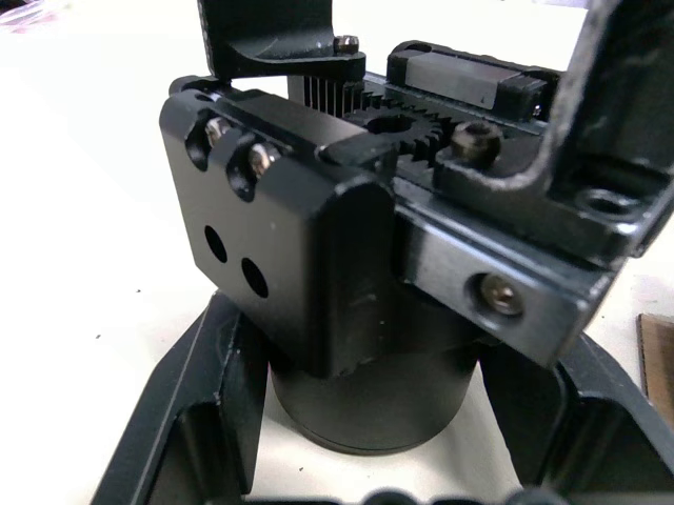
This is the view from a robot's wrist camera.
dist the spot at pixel (x=202, y=375) to the spot at pixel (x=99, y=347) (inches) ... 2.4
lens-to-spot at pixel (x=478, y=365) distance (inches) ... 3.9
camera depth of the spot at pixel (x=202, y=375) (inches) ... 2.4
the spot at pixel (x=430, y=137) distance from lens (inches) ... 2.4
